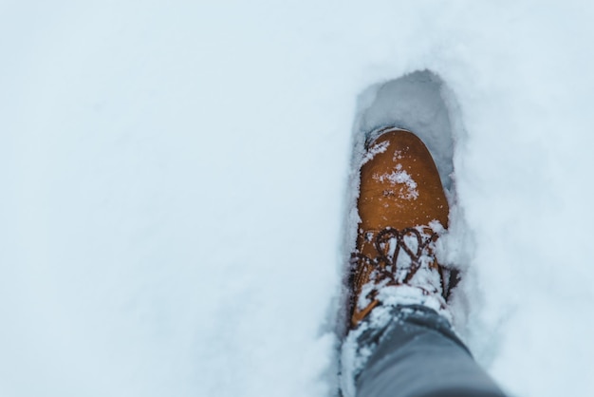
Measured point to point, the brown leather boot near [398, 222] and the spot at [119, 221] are 31.2 cm apart.
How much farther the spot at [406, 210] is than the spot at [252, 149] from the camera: 11.7 cm.
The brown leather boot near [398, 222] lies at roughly 76.9 cm from the camera.
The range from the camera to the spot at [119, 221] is 65.0 cm.
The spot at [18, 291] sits 65.4 cm from the camera.
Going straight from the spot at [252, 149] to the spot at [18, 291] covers 26.7 cm.
